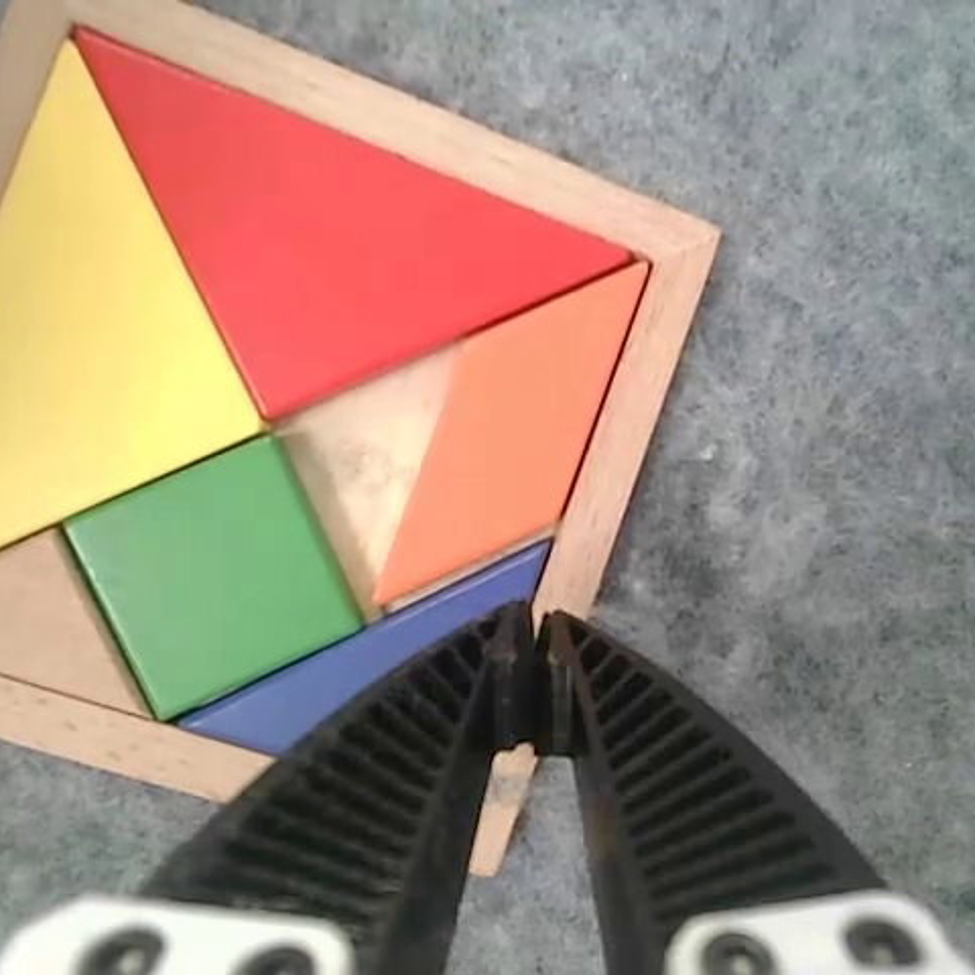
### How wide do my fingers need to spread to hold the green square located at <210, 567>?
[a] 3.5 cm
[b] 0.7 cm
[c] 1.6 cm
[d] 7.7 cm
[a] 3.5 cm

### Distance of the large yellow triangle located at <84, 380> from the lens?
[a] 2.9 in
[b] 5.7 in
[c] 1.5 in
[b] 5.7 in

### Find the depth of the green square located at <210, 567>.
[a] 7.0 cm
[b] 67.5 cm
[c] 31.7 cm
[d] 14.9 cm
[d] 14.9 cm

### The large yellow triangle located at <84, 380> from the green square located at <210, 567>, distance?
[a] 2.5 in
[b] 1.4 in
[b] 1.4 in

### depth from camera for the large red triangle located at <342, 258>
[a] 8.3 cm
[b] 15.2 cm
[b] 15.2 cm

